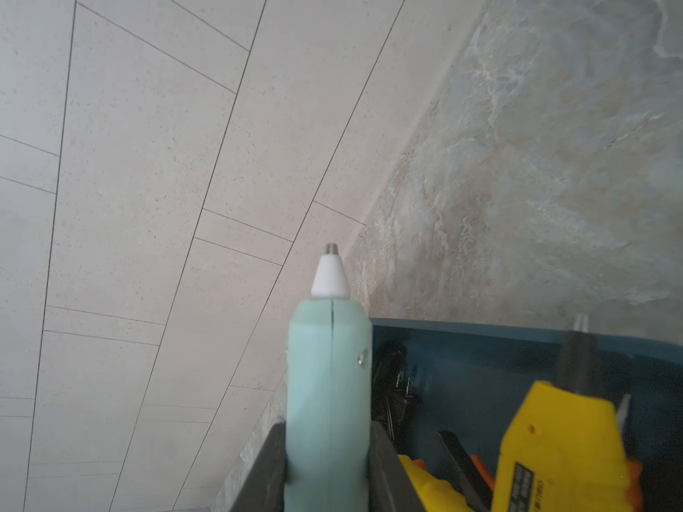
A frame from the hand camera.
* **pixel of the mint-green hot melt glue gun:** [329, 363]
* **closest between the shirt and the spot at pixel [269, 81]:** Shirt not found
